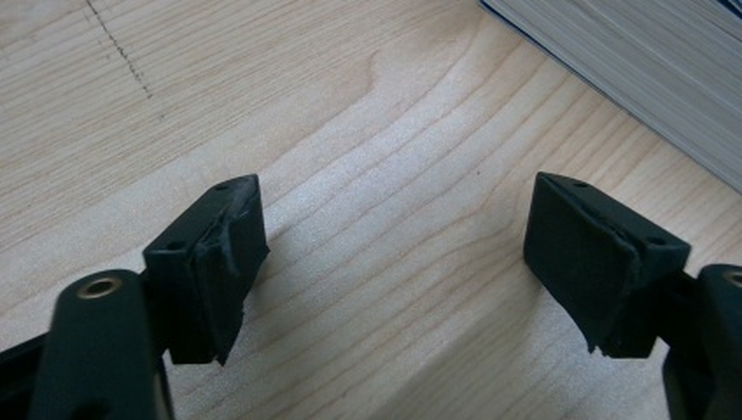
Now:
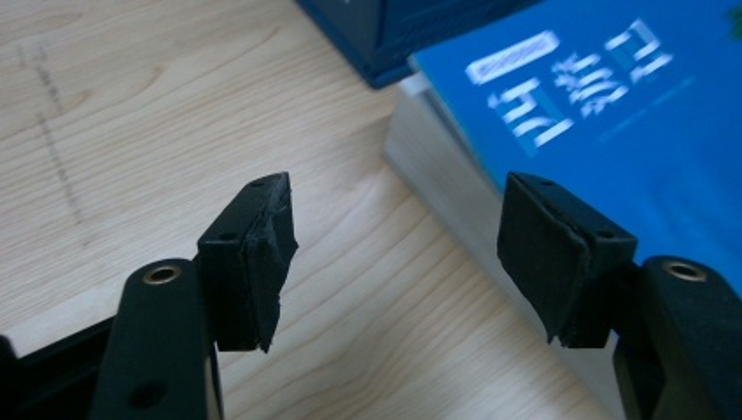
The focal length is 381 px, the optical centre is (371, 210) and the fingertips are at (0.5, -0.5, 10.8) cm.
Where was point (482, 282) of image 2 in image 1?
[630, 120]
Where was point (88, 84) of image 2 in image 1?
out of view
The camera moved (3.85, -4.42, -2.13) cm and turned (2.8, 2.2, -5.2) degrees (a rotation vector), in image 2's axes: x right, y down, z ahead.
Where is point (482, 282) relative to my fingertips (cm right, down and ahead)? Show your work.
Same point in image 1: (630, 120)
Lens distortion: small
Without the rotation = (630, 120) rotated by (-2.8, -2.2, 5.2) degrees = (613, 164)
Disparity in x = 613 − 482 = 131 px
Pixels from centre = 613 − 371 = 242 px
Depth = (focal length × move right − pixels from centre × move ahead) ÷ disparity = (381 × 3.85 − 242 × (-2.13)) ÷ 131 = (1466.85 − (-515.46)) ÷ 131 = 1982.31 ÷ 131 = 15.1 cm
Right of the camera = (x − centre x) × depth ÷ focal length = (482 − 371) × 15.1 ÷ 381 = 4.4 cm
Down from the camera = (y − centre y) × depth ÷ focal length = (282 − 210) × 15.1 ÷ 381 = 2.9 cm
From the fingertips = (right, down, depth) − fingertips = (4.4, 2.9, 15.1) − (0.5, -0.5, 10.8) = (3.9, 3.4, 4.3) cm
Between the fingers? no
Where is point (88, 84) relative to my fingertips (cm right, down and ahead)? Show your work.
Same point in image 1: out of view, so can't triangulate
Depth ≈ 18.1 cm
Right of the camera ≈ -13.6 cm
Down from the camera ≈ -6.0 cm
From the fingertips = (right, down, depth) − fingertips = (-13.6, -6.0, 18.1) − (0.5, -0.5, 10.8) = (-14.1, -5.5, 7.3) cm
Between the fingers? no
